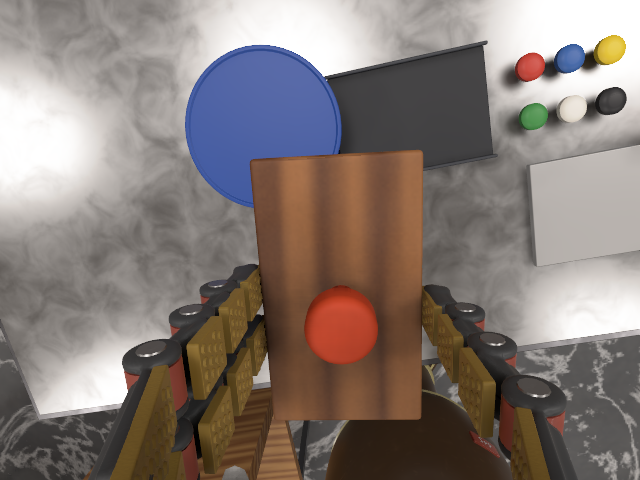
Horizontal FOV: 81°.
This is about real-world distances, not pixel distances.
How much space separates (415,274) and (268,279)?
66 mm

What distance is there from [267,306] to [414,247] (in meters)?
0.07

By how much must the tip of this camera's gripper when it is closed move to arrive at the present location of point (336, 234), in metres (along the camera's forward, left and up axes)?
(0.000, 0.002, 0.038)

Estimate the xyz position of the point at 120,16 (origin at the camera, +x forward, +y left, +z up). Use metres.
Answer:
(0.543, 0.290, 0.325)

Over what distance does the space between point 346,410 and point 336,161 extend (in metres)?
0.12

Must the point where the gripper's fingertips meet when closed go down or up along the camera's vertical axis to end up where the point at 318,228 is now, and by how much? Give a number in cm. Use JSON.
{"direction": "up", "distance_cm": 4.1}

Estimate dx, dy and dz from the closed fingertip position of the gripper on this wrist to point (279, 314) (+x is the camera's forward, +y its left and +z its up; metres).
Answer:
(0.010, 0.028, 0.001)

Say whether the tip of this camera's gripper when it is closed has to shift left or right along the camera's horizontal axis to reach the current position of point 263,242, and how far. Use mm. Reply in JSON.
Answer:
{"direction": "left", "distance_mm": 35}

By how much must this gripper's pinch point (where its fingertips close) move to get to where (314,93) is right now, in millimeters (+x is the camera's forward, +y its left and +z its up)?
(305, 16, 220)

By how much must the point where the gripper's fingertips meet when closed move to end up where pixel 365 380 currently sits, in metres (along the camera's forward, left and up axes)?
(0.015, -0.012, -0.032)

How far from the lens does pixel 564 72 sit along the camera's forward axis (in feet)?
1.67

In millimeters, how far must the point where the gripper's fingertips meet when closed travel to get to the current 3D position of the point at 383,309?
21

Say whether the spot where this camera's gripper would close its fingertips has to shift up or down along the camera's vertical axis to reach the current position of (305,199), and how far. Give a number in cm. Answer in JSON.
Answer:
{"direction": "up", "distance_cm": 5.3}

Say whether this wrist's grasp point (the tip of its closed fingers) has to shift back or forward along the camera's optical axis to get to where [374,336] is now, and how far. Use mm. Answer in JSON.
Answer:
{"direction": "back", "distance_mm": 26}

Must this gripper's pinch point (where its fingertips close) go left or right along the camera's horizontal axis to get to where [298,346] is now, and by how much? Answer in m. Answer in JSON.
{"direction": "left", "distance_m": 0.020}

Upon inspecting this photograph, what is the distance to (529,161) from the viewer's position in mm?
559

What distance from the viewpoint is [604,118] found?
1.770 feet

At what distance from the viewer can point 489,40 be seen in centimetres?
52.4

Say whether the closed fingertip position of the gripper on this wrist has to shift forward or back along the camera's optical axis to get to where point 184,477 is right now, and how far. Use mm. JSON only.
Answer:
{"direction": "back", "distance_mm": 66}

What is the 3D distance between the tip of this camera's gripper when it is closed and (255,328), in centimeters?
4.0
